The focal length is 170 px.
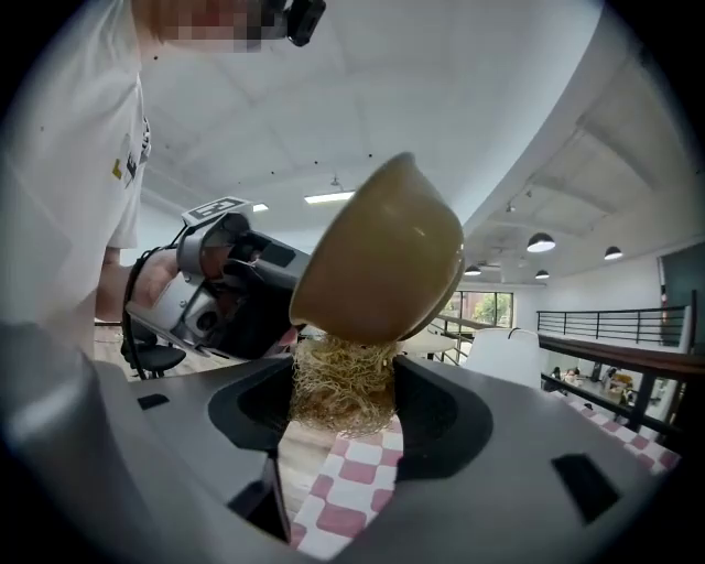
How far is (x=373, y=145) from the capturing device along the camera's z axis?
7.868 ft

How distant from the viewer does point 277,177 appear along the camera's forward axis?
3279 mm

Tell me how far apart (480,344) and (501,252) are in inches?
254.28

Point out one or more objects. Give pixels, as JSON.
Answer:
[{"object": "scrubber", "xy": [343, 387]}]

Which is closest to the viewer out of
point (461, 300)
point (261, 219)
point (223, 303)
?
point (223, 303)

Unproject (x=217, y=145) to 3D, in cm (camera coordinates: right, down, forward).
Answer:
(-257.5, -254.6, 222.3)

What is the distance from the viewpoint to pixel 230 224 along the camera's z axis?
0.413 feet

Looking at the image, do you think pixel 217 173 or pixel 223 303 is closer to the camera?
pixel 223 303

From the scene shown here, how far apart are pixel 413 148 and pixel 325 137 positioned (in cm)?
149.7

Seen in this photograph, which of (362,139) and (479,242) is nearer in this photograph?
(362,139)

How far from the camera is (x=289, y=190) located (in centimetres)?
366.5

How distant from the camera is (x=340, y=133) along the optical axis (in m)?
2.227

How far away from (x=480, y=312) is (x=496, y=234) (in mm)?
3350

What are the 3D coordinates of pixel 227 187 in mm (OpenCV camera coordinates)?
(-3221, -2332, 3517)

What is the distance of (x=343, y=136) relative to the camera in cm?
226.3

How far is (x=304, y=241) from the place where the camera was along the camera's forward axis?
159.11 inches

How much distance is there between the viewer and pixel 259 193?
12.402ft

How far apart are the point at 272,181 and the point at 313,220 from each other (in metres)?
1.378
